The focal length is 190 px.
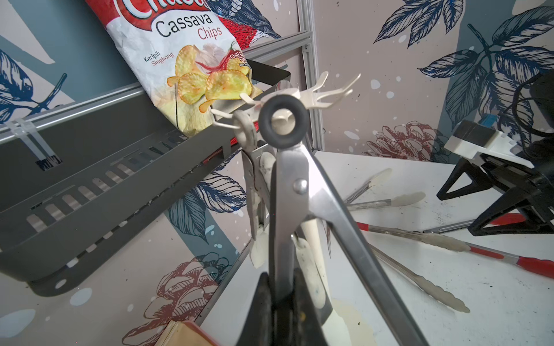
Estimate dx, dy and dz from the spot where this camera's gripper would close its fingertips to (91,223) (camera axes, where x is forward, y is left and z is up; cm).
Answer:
(5.1, 13.9, 1.2)

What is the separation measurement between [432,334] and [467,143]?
0.297 meters

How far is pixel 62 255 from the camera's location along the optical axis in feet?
0.449

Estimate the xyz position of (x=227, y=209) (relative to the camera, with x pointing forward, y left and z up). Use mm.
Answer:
(530, 132, -102)

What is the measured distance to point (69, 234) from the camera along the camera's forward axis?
13.6 centimetres

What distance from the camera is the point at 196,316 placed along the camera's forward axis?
17.43 inches

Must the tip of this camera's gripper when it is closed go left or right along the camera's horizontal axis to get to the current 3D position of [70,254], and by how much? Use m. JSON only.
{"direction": "left", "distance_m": 0.150}

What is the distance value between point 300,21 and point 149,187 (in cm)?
71.1

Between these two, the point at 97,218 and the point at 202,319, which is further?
the point at 202,319

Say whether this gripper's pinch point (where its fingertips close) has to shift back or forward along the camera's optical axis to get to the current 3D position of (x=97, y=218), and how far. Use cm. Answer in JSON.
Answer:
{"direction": "forward", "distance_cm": 5.3}

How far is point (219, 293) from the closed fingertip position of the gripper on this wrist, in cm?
46.1

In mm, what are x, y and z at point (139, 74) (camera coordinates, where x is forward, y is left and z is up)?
(247, 173, 113)

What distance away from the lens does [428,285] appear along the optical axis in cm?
35.9

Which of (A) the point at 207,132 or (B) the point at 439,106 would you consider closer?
(A) the point at 207,132

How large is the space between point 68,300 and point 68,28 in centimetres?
34.4

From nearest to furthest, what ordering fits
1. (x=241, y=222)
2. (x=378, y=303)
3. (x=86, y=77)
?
(x=378, y=303) < (x=86, y=77) < (x=241, y=222)

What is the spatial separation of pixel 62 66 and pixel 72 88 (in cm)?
2.4

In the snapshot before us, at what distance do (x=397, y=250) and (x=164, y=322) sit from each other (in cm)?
52.0

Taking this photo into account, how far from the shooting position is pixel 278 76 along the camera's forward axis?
1.252 feet

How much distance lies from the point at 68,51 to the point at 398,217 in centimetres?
69.7

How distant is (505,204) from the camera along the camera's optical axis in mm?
257

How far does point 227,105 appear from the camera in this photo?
10.56 inches

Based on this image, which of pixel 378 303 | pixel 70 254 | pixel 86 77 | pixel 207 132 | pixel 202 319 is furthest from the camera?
pixel 202 319

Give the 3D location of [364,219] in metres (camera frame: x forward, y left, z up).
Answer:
(0.529, -0.241, -0.128)

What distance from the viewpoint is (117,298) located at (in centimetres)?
32.7

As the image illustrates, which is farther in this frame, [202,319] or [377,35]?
[377,35]

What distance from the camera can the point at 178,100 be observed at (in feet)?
0.877
